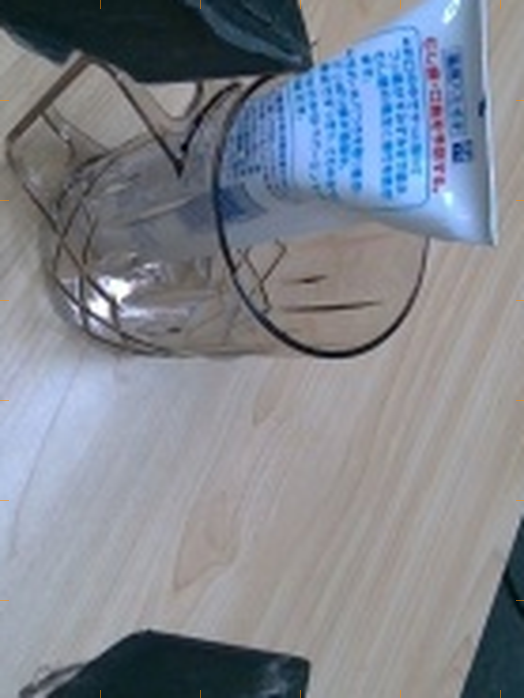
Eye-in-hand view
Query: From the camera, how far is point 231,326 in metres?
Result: about 0.206 metres
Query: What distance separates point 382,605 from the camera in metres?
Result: about 0.365 metres
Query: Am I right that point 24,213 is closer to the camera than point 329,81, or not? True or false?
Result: false
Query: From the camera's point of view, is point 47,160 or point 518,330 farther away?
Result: point 518,330
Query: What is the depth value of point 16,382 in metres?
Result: about 0.262 metres
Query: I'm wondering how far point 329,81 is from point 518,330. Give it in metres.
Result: about 0.286 metres
